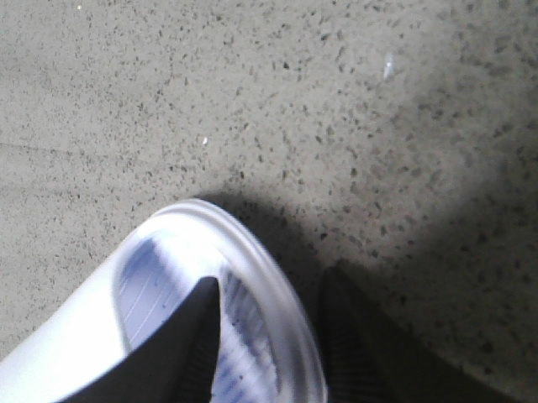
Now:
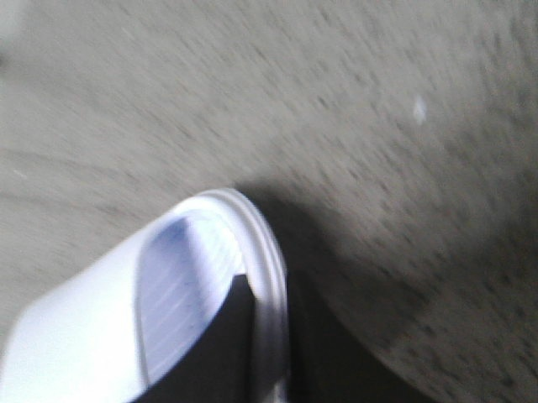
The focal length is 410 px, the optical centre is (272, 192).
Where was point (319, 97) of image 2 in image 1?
[281, 60]
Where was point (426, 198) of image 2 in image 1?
[398, 161]
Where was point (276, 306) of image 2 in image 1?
moved
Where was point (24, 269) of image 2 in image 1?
out of view
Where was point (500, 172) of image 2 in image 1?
[476, 127]
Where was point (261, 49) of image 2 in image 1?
[218, 11]
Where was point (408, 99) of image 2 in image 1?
[376, 55]
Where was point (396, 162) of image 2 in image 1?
[365, 124]
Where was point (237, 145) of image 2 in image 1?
[198, 118]
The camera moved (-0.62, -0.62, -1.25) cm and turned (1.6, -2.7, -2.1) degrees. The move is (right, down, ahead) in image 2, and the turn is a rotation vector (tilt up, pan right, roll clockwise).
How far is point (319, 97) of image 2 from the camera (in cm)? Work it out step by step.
Match in image 1: (281, 60)
Lens distortion: small
Without the rotation = (281, 60) rotated by (-1.6, 2.7, 2.1) degrees = (305, 73)
Parallax in y = 73 - 97 = -24 px
Pixels from centre = 73 - 192 = -119 px
Depth = (focal length * move down - pixels from centre * move ahead) / parallax = (410 * (-0.62) - (-119) * (-1.25)) / (-24) = (-254.2 - 148.75) / (-24) = -402.95 / (-24) = 16.8 cm
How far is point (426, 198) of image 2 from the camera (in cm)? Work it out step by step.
Match in image 1: (398, 161)
Lens distortion: small
Without the rotation = (398, 161) rotated by (-1.6, 2.7, 2.1) degrees = (420, 177)
Parallax in y = 177 - 198 = -21 px
Pixels from centre = 177 - 192 = -15 px
Depth = (focal length * move down - pixels from centre * move ahead) / parallax = (410 * (-0.62) - (-15) * (-1.25)) / (-21) = (-254.2 - 18.75) / (-21) = -272.95 / (-21) = 13.0 cm
